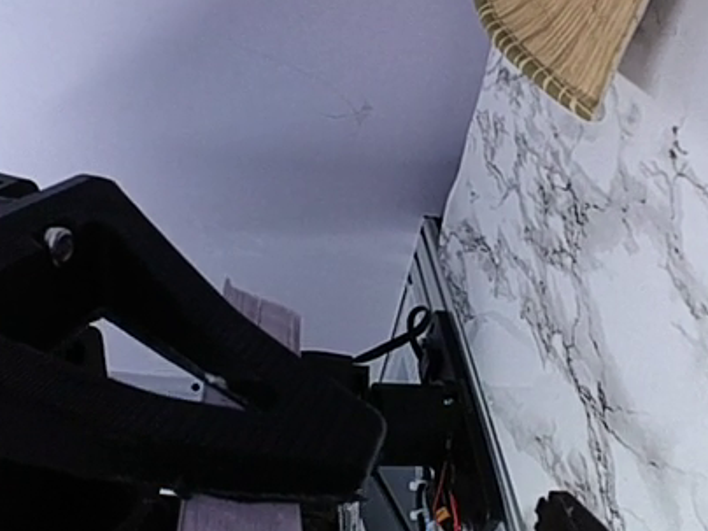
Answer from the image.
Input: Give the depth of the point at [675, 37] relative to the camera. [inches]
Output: Roughly 8.5 in
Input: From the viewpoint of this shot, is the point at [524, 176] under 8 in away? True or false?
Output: False
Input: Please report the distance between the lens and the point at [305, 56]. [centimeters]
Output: Roughly 48.7 cm
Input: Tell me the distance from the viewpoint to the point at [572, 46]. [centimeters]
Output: Roughly 25.9 cm
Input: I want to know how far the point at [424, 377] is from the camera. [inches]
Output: Roughly 19.2 in
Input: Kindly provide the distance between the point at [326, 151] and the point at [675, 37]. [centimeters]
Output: Roughly 36.7 cm
